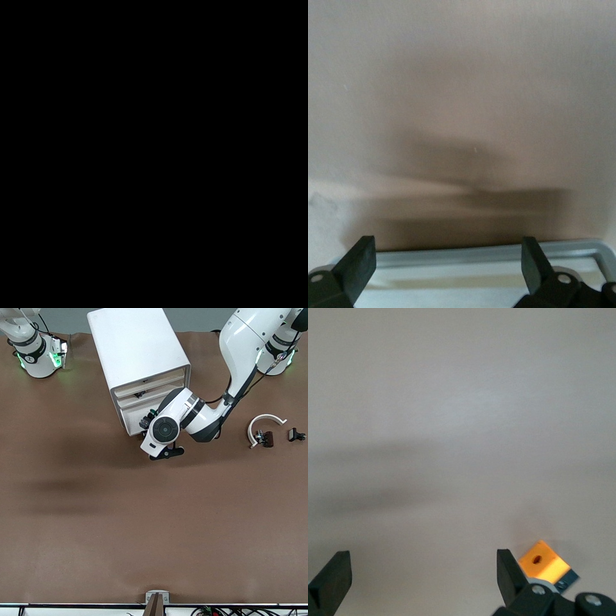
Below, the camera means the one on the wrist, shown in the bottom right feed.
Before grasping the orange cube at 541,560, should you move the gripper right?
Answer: Yes
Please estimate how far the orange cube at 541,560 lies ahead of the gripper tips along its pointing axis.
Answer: Measured along the approach axis, the fingertips are short of the orange cube at 541,560 by 30.5 cm.
